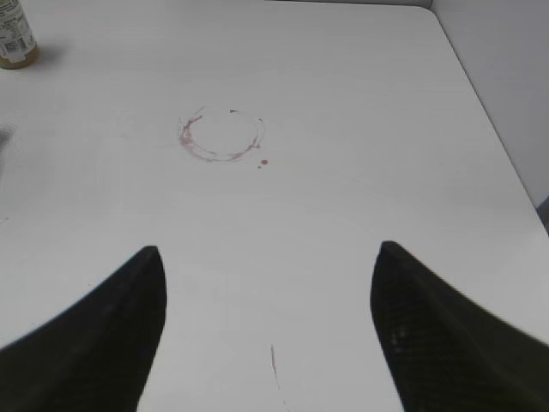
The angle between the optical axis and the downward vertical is 36°.
